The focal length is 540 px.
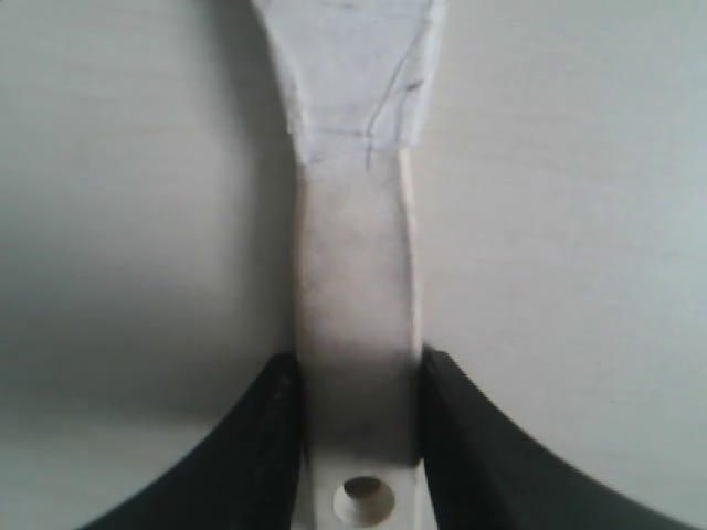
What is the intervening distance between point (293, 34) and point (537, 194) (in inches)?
2.30

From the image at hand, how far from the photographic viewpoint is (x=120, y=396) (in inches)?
4.92

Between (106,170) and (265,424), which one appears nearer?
(265,424)

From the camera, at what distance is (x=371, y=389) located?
10.9 cm

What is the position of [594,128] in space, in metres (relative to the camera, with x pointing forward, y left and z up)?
(0.110, -0.049, 0.023)

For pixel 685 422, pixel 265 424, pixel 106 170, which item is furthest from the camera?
pixel 685 422

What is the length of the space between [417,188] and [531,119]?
0.087ft

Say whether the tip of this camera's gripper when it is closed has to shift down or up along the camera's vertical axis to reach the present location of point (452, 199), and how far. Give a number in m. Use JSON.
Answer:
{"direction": "up", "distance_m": 0.043}

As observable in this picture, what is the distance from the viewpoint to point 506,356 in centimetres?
12.4

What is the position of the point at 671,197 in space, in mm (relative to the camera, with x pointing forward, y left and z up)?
(114, -66, 10)

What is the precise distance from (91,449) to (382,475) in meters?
0.07

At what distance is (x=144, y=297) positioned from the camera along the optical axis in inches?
4.61

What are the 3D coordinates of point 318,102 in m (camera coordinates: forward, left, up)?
(0.098, 0.006, 0.026)

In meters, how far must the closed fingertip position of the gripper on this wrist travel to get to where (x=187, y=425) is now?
0.04

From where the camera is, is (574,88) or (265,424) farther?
(574,88)

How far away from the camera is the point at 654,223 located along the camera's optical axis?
0.12m

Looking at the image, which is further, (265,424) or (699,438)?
(699,438)

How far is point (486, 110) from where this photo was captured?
0.11 m

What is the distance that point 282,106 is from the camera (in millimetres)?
105

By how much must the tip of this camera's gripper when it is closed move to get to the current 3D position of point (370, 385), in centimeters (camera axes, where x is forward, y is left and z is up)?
(-1.1, -0.2, 0.5)

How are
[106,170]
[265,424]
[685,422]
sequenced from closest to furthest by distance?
[265,424]
[106,170]
[685,422]

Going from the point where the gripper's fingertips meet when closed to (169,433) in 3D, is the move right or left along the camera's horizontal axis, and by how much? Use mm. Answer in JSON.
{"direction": "left", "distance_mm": 44}

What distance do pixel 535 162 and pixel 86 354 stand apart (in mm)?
105

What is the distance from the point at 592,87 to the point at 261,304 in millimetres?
81

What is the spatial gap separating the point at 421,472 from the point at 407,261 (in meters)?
0.05

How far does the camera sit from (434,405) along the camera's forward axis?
96 millimetres

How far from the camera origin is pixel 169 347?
0.397 ft
